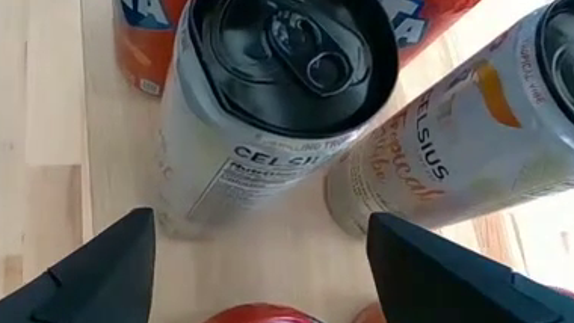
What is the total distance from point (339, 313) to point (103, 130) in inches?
6.24

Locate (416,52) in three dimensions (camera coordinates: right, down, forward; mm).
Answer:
(62, -54, 246)

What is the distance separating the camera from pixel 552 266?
1.644 feet

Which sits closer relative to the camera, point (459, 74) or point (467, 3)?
point (459, 74)

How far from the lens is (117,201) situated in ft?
0.804

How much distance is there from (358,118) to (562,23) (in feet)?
0.270

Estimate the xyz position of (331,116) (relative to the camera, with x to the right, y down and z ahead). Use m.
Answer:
(0.010, -0.011, 0.116)

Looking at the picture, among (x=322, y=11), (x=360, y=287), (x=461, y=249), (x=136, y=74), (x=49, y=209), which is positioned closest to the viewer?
(x=461, y=249)

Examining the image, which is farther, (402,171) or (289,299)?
(289,299)

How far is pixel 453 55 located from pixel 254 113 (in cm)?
48.5

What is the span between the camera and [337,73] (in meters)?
0.121

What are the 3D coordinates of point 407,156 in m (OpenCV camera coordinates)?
(0.048, -0.002, 0.207)

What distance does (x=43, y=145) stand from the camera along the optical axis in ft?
1.241

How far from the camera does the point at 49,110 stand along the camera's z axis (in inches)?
15.28

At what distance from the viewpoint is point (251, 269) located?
0.845ft

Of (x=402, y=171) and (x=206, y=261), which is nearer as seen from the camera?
(x=402, y=171)

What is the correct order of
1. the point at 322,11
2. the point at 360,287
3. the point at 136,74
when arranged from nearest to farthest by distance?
1. the point at 322,11
2. the point at 136,74
3. the point at 360,287

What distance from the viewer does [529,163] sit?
0.528ft

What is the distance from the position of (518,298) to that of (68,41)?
0.426 m

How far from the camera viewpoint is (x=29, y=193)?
36.4cm

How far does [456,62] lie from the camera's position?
544 mm

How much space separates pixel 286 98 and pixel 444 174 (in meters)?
0.099

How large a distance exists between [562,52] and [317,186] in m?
0.154
